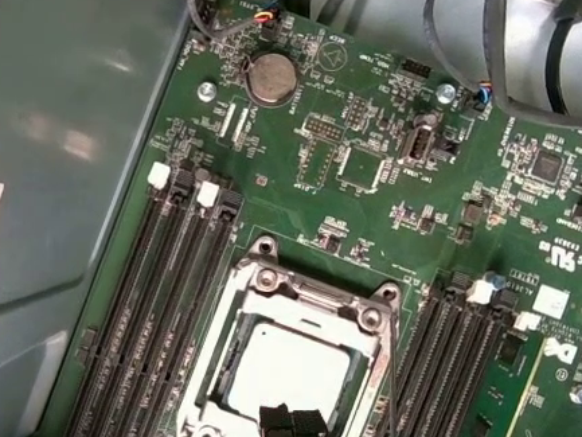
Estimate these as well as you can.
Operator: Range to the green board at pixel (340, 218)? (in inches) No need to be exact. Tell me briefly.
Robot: About 9 in.
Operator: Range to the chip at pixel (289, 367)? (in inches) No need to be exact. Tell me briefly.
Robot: About 9 in.
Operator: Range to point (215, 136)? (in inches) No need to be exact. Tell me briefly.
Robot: About 9 in.
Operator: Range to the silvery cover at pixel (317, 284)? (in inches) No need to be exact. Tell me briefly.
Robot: About 9 in.
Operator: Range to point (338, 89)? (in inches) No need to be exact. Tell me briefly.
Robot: About 9 in.
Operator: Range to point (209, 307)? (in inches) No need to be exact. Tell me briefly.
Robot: About 9 in.
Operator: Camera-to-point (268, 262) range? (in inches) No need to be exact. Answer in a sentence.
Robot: That's 9 in.
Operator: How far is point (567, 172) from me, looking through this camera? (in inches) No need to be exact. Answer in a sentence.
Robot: It's roughly 9 in from the lens.
